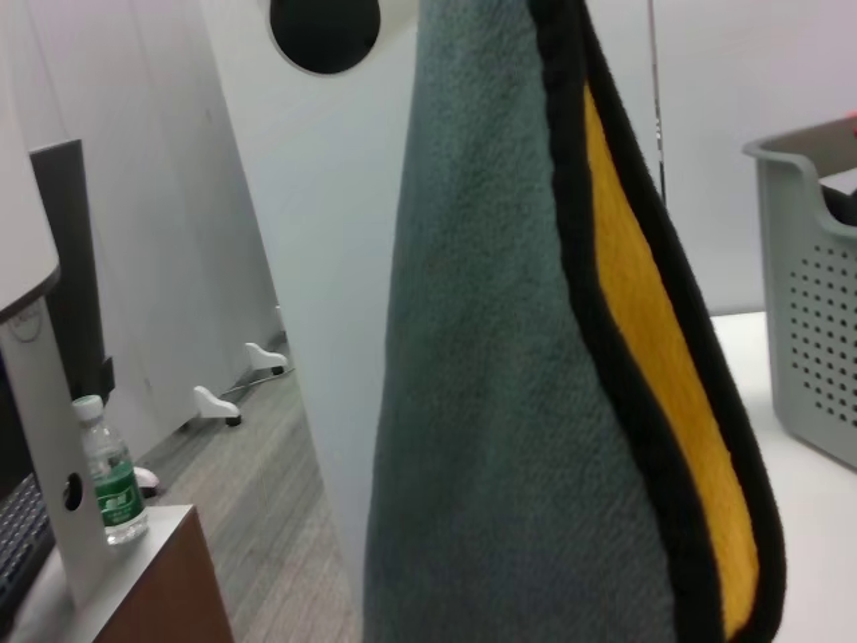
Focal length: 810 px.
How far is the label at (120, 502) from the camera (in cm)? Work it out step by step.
Physical size ≈ 6.0 cm
Edge pixels: (111, 471), (126, 521)
Size in the image = √((126 - 111)² + (521 - 471)²) = 52 px
Distance from the camera = focal length × physical size / size in the image = 810 × 6.0 / 52 = 93.5 cm
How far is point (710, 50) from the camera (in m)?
0.690
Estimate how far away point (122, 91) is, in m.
2.125
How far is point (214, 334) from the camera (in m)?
2.451
